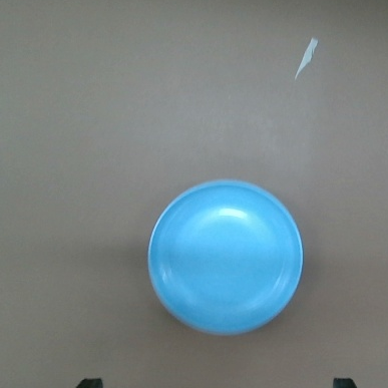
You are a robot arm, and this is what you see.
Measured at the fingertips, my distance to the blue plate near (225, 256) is 13.9 inches.
